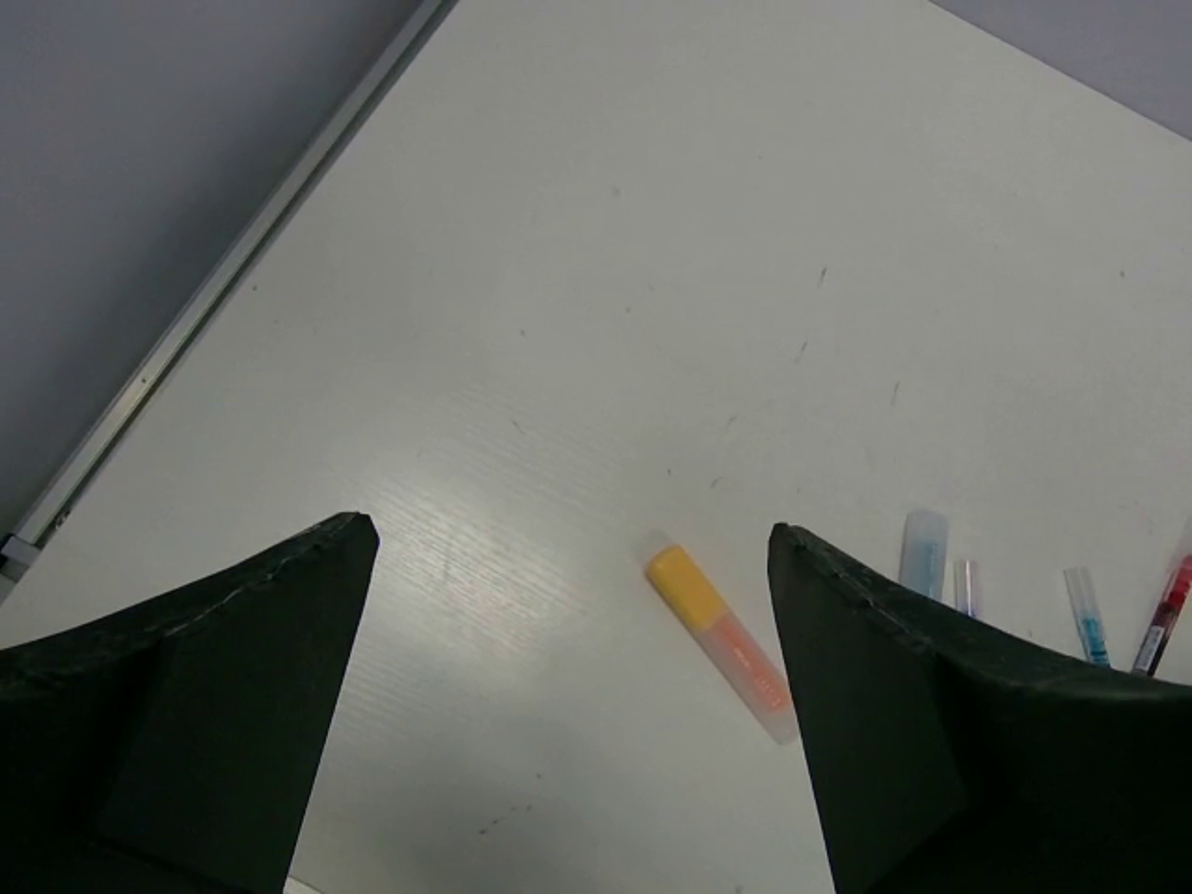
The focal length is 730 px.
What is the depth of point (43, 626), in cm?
34.5
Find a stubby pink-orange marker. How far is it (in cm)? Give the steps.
Position in the image: (673, 572)
Edges: (710, 658), (745, 631)
Size in the image = sqrt((745 - 710)^2 + (658 - 631)^2) = 44 px
Real size: about 2.3 cm
Depth = focal length * real size / size in the image = 730 * 2.3 / 44 = 38.2 cm
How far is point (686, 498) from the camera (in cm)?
40.7
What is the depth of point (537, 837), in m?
0.352
